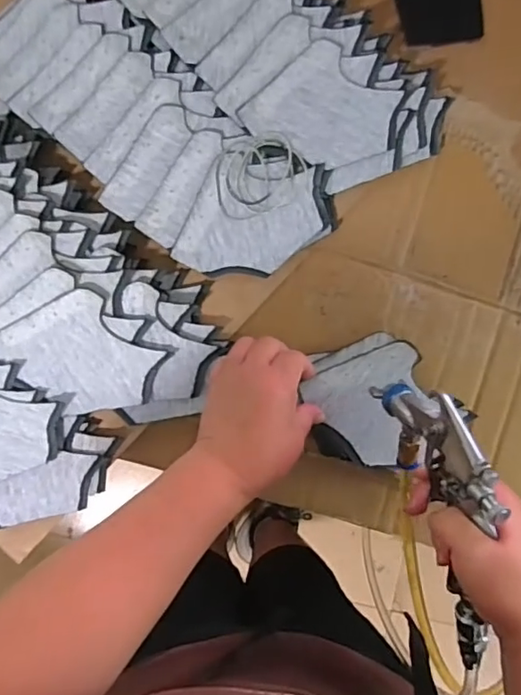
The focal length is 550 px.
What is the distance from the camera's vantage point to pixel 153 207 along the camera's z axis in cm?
48.3

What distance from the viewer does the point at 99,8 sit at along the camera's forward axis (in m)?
0.482

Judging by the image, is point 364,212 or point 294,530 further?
point 294,530

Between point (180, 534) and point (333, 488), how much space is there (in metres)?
0.182

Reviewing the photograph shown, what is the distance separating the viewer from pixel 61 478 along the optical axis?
49.4 centimetres

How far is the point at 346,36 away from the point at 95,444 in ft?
1.367

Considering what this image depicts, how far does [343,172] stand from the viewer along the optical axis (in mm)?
491

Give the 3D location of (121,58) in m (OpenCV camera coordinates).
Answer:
(-0.119, -0.248, 0.474)

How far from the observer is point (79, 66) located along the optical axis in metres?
0.479

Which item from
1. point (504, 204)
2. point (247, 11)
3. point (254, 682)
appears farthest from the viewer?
point (504, 204)

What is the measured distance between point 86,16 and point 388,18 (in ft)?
0.915

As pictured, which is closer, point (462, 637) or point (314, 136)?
point (462, 637)

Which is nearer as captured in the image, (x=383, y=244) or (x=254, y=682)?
(x=254, y=682)

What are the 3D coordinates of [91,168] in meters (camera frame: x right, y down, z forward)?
(-0.145, -0.155, 0.480)

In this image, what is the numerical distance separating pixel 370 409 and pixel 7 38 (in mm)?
457

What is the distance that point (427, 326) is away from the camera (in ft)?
1.661

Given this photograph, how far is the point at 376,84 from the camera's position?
479 mm

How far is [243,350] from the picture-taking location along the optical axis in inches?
17.65

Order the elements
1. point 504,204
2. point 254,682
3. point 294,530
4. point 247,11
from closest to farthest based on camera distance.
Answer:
point 254,682 → point 247,11 → point 504,204 → point 294,530

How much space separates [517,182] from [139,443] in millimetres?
430

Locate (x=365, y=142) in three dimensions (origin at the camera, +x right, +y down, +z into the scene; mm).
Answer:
(94, -184, 487)

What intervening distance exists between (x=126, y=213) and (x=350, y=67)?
23.3 cm

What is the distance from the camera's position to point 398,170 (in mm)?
510
